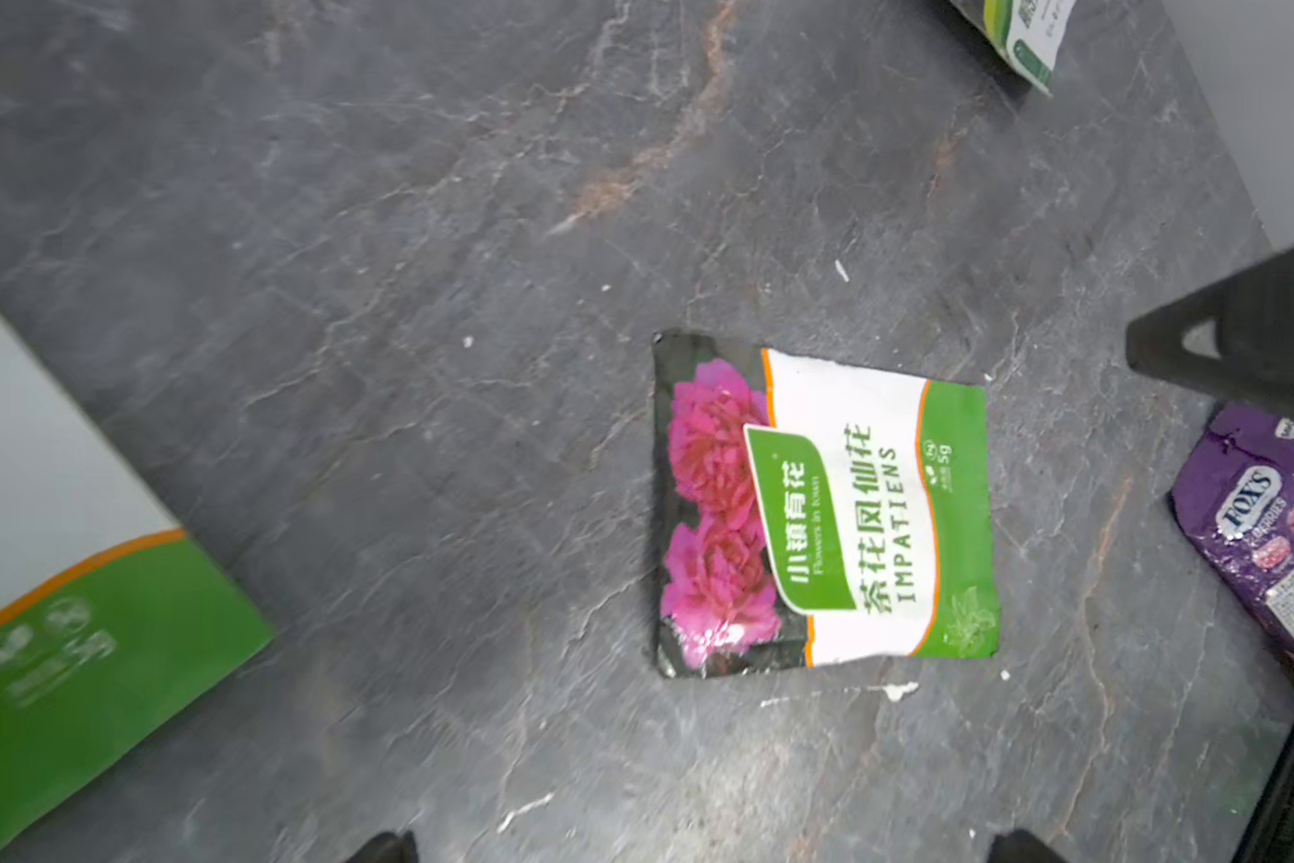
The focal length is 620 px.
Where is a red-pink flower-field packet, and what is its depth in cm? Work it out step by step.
Position in the image: (823, 531)
Edges: (824, 361), (829, 663)
Size in the image = √((829 − 824)² + (663 − 361)²) = 302 px
Real size ≈ 10.2 cm
Distance from the camera = focal length × real size ÷ size in the image = 620 × 10.2 ÷ 302 = 20.9 cm
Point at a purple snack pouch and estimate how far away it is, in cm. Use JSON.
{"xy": [1289, 512], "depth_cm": 31.5}
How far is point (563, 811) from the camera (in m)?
0.172
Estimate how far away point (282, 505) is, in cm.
15.3
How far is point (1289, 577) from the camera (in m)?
0.313
